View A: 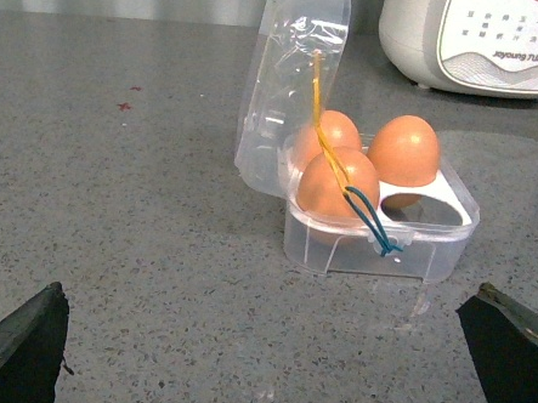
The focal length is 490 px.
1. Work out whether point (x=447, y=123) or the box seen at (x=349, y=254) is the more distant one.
For point (x=447, y=123) versus the box seen at (x=349, y=254), the deeper object is point (x=447, y=123).
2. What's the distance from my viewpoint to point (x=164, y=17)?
The depth of point (x=164, y=17) is 71.3 centimetres.
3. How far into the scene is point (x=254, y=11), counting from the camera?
From where the picture was taken, point (x=254, y=11) is about 71.3 centimetres away.
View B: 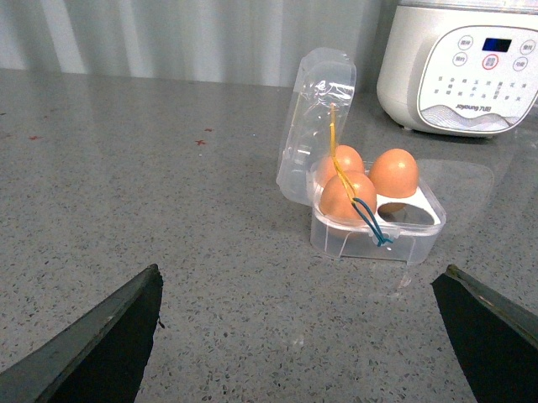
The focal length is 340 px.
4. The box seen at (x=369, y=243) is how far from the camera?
Seen from the camera, the box seen at (x=369, y=243) lies at a depth of 24.4 centimetres.
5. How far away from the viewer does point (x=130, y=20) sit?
Relative to the camera, point (x=130, y=20) sits at a depth of 67.6 centimetres.
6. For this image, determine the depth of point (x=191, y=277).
Looking through the camera, point (x=191, y=277) is about 23.0 centimetres away.
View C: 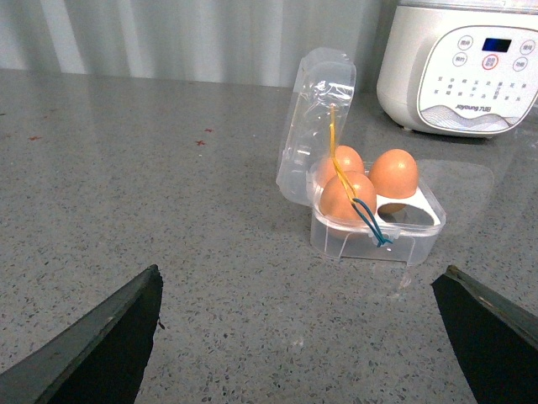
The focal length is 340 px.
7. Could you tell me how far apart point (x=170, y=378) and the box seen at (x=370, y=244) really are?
A straight line from point (x=170, y=378) to the box seen at (x=370, y=244) would be 15.6 centimetres long.
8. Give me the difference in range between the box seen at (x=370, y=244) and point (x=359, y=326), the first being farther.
Relative to the camera, the box seen at (x=370, y=244) is deeper than point (x=359, y=326) by 4.1 centimetres.
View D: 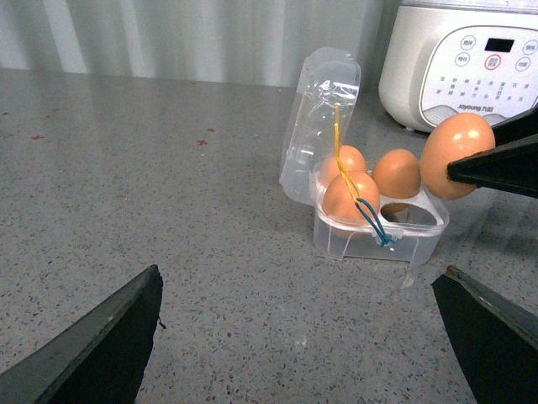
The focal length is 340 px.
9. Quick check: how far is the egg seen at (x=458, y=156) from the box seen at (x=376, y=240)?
As the crow flies, the egg seen at (x=458, y=156) to the box seen at (x=376, y=240) is 7.5 centimetres.
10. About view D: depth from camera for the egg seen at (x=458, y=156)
The camera is separated from the egg seen at (x=458, y=156) by 21.0 centimetres.
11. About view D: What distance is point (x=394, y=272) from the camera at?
The estimated depth of point (x=394, y=272) from the camera is 24.5 centimetres.
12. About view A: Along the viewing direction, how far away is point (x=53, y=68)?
Point (x=53, y=68) sits 49.5 centimetres from the camera.
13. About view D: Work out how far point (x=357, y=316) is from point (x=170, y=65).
Point (x=170, y=65) lies at a distance from point (x=357, y=316) of about 68.4 centimetres.
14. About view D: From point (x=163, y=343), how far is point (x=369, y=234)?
Point (x=163, y=343) and point (x=369, y=234) are 15.2 centimetres apart.
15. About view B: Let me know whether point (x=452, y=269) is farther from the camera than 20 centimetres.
no
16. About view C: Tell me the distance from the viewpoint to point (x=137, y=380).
Point (x=137, y=380) appears at a camera distance of 8.6 centimetres.
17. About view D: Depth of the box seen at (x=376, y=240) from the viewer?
The photo places the box seen at (x=376, y=240) at a depth of 23.8 centimetres.
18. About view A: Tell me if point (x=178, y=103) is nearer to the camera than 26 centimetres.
no
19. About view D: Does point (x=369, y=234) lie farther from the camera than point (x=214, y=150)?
no
